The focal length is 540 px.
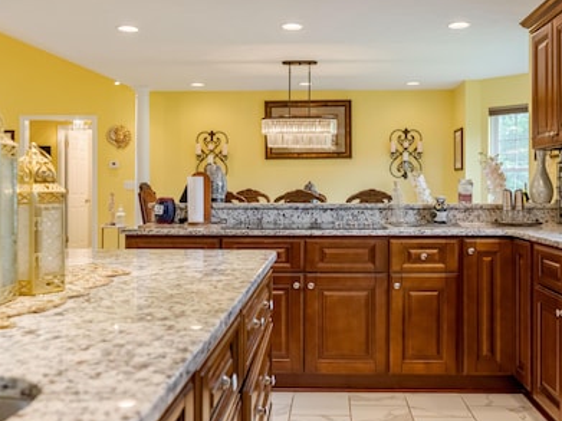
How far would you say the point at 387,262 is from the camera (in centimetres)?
311

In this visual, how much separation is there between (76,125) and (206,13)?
5.18 m

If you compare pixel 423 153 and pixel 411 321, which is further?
pixel 423 153

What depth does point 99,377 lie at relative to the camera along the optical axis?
734 millimetres

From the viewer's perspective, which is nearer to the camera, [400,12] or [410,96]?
[400,12]

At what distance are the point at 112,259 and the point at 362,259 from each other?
1.64 m

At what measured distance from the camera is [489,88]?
20.9 ft

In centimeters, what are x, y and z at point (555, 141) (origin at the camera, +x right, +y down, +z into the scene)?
(155, -39, 292)

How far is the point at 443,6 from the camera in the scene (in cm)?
363

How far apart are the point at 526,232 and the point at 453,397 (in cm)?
103

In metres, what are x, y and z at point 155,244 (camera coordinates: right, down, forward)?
(-0.74, 0.20, 3.30)

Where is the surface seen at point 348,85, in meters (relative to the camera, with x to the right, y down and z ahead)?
(0.89, -1.64, 6.91)

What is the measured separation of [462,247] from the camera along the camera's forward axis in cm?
304

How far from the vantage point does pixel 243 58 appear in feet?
17.6

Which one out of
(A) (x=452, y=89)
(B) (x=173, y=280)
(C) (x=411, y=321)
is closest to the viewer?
(B) (x=173, y=280)

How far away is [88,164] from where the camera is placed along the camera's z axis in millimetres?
8503

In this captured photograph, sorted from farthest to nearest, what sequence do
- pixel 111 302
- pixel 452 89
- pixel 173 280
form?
pixel 452 89 → pixel 173 280 → pixel 111 302

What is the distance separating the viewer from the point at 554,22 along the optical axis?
114 inches

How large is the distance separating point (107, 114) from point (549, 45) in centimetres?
594

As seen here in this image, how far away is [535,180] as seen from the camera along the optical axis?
3.34 metres

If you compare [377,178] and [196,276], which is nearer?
[196,276]

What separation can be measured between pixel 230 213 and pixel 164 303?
8.31 feet

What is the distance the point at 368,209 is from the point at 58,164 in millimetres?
6559
